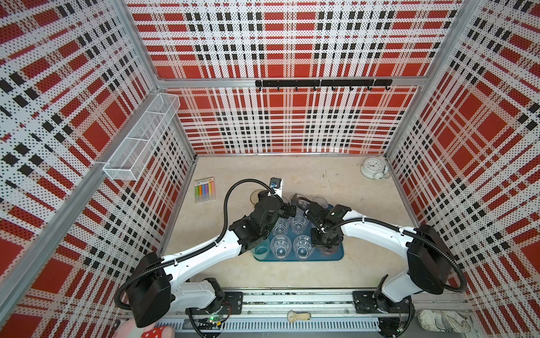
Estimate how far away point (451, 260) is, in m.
0.399
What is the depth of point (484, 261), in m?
0.679
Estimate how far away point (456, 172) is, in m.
0.786
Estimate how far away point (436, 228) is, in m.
0.889
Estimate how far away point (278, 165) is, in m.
1.200
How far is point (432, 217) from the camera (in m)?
0.916
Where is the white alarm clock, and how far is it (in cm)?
(372, 168), 111.3 cm
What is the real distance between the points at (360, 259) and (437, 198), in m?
0.430
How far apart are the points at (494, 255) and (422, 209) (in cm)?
34.2
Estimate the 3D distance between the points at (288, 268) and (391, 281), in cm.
37.8
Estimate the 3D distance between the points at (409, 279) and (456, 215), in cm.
46.8
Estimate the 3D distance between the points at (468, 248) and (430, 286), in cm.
45.9
